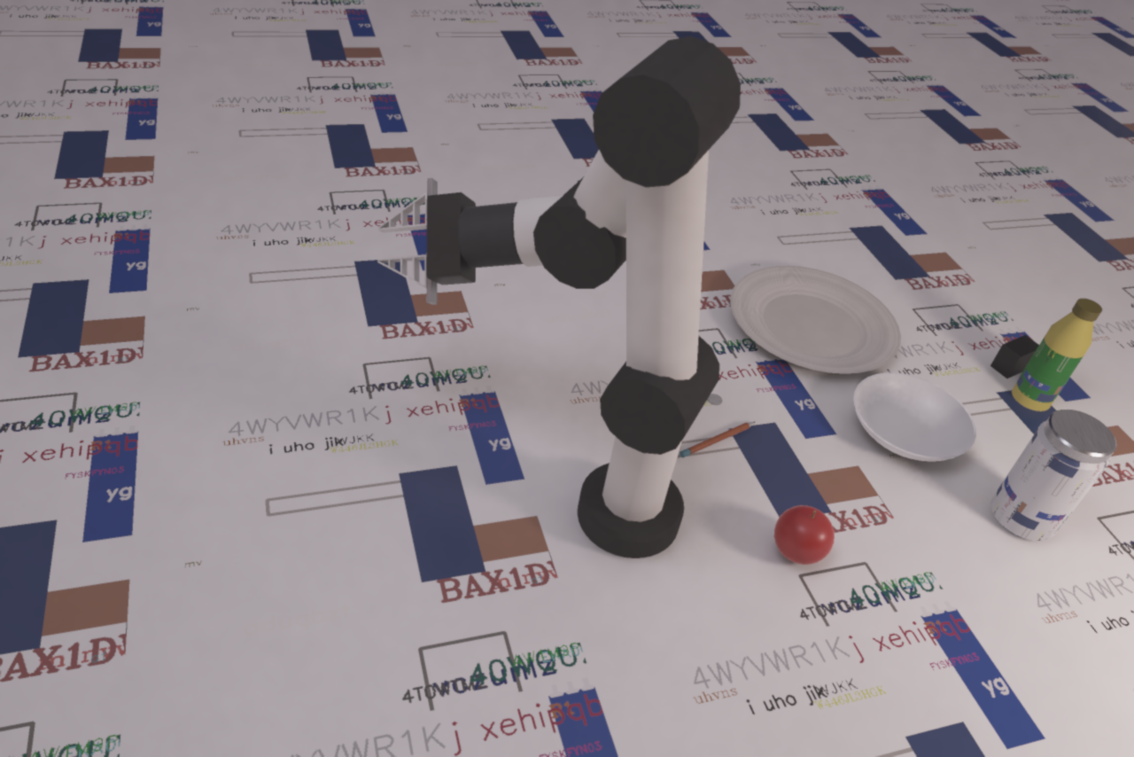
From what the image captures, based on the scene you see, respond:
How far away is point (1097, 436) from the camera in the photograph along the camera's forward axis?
0.949m

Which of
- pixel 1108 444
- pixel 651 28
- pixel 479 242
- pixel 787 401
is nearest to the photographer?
pixel 479 242

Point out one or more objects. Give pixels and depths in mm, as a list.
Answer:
- plate (815, 319): 1281 mm
- bowl (913, 417): 1151 mm

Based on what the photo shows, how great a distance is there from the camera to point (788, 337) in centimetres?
124.3

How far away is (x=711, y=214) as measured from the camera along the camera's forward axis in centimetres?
146.8

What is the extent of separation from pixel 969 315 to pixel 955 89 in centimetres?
86.7

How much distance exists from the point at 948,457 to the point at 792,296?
1.157 ft

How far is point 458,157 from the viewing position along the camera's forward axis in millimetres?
1506

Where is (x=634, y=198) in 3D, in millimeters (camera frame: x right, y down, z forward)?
(53, -141, 712)

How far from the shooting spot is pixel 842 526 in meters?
1.007

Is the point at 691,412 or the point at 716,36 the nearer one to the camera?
the point at 691,412

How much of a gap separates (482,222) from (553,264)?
0.079 m

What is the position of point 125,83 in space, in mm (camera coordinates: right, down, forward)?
(-755, -504, 1555)

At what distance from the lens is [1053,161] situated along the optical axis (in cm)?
176.8

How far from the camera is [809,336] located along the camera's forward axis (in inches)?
49.22

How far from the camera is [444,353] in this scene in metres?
1.140

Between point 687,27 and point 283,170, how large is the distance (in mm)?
1073

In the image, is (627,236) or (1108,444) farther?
(1108,444)
